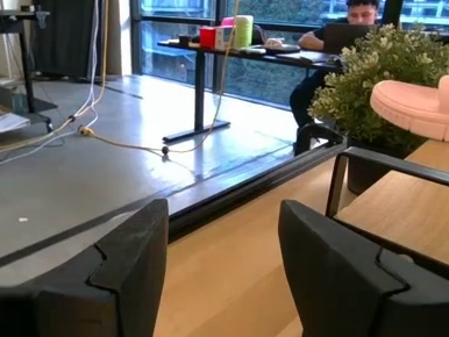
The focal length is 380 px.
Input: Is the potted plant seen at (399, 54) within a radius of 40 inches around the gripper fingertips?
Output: Yes.
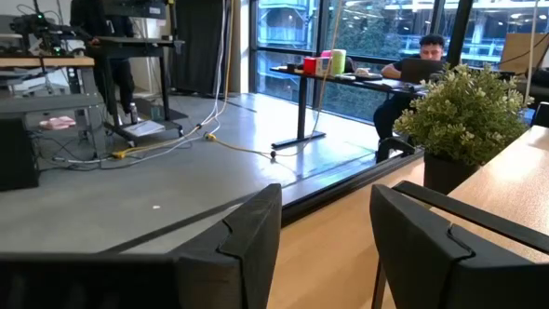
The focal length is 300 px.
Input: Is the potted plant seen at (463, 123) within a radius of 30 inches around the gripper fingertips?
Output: Yes.
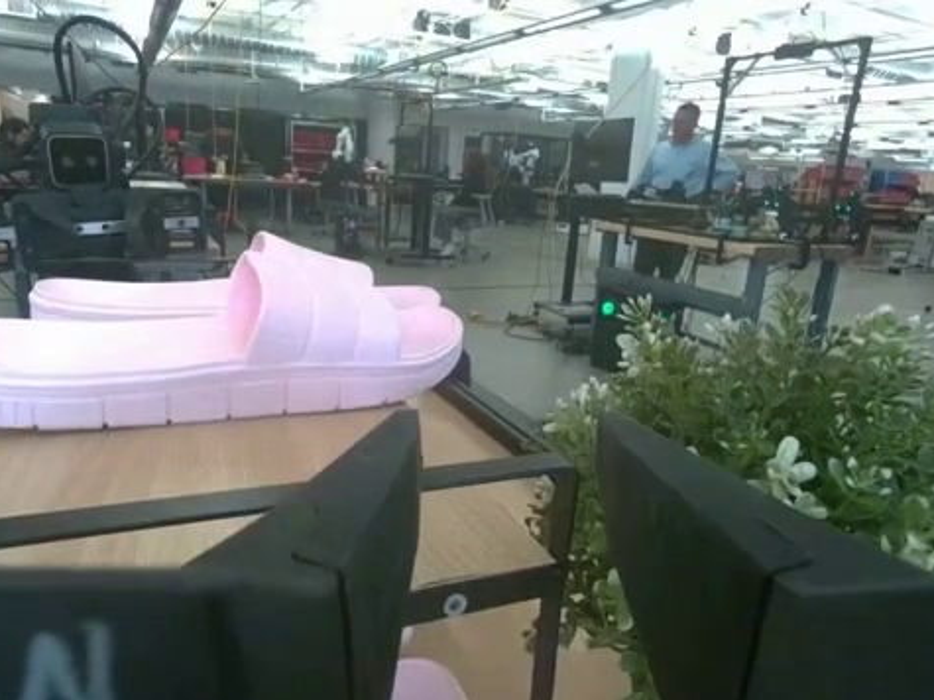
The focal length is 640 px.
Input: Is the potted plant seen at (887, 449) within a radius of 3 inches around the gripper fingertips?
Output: No.
